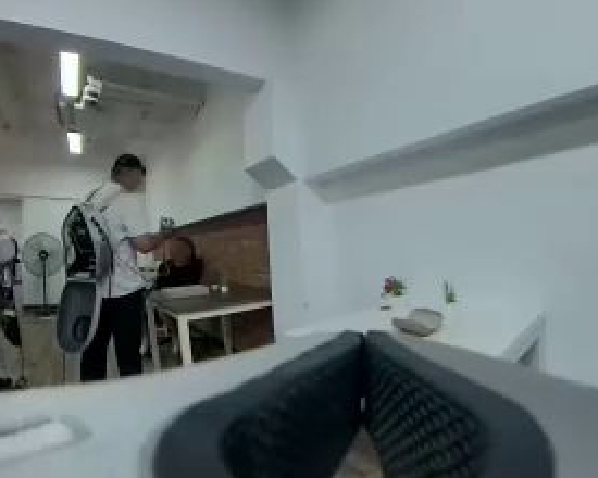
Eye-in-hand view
Is the distance from the camera to the point at x=262, y=129 smaller than the distance from the camera to the point at x=562, y=346? Answer: No.
What's nearer the camera in this picture, the point at x=536, y=31 or the point at x=105, y=48? Answer: point at x=536, y=31
In this picture, how far from the camera is the point at x=518, y=320? (in cm) A rough figure will do. Number only. Answer: 99
I'm trying to tell which is farther from the camera, the point at x=549, y=181 or the point at x=255, y=200. Answer: point at x=255, y=200
